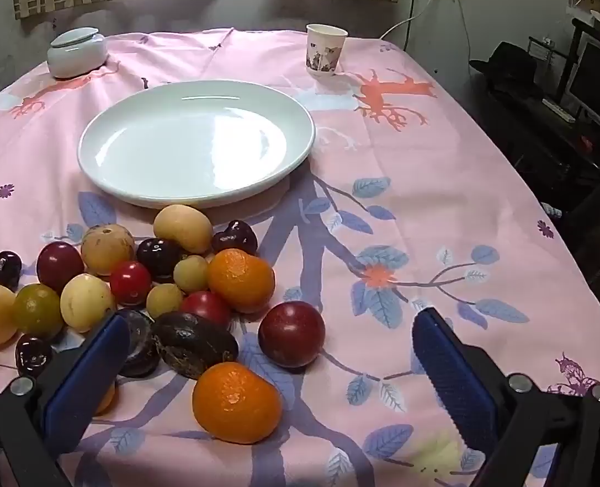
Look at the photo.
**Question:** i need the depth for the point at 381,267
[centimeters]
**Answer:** About 26.1 centimeters.

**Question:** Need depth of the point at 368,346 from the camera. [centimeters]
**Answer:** About 21.3 centimeters.

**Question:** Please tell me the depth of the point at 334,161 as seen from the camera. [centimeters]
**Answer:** About 35.6 centimeters.

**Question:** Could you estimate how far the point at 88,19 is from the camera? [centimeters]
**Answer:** About 95.5 centimeters.

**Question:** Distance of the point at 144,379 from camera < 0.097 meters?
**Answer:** Nope.

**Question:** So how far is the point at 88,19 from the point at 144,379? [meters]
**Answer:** About 1.466 meters.

